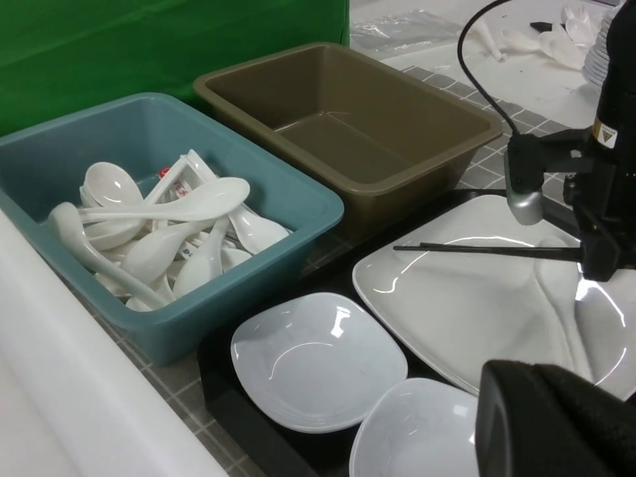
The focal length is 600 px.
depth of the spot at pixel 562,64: 102.2 cm
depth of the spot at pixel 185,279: 49.7 cm
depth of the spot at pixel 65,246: 49.0 cm
